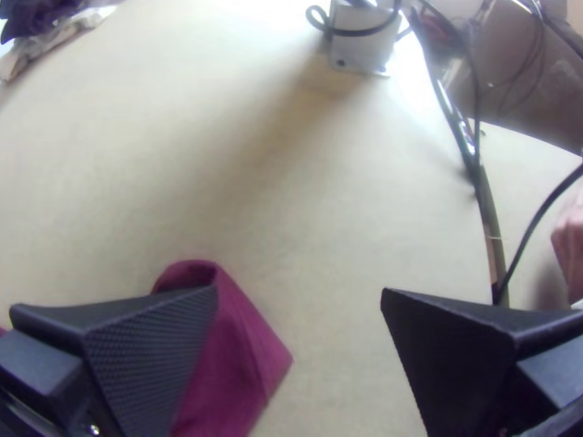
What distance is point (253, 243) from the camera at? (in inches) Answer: Around 6.7 inches.
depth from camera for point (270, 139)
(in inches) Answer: It's about 7.8 inches away.
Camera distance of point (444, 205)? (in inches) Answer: Close to 7.2 inches.
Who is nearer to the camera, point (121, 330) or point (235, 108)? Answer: Point (121, 330), I think.
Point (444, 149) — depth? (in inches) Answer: Estimated at 7.9 inches.
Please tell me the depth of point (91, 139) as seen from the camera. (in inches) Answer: Somewhere near 7.9 inches.
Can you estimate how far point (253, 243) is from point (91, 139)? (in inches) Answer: Best guess: 7.3 inches.
